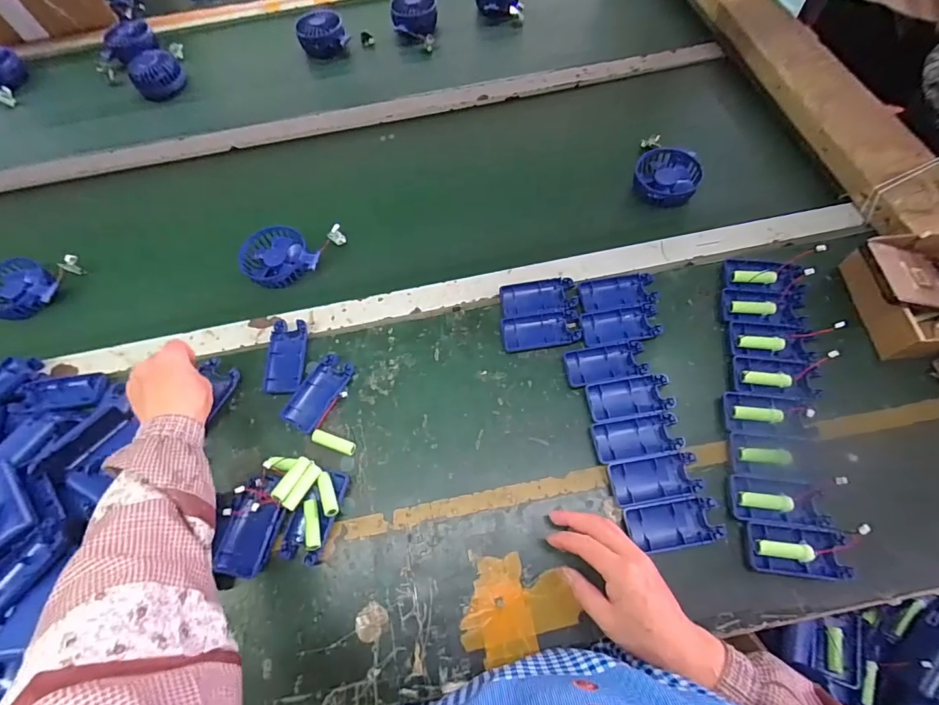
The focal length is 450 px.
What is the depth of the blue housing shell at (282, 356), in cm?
55.3
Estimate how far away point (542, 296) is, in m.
0.562
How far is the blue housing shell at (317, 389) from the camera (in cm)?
53.5
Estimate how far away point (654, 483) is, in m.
0.464
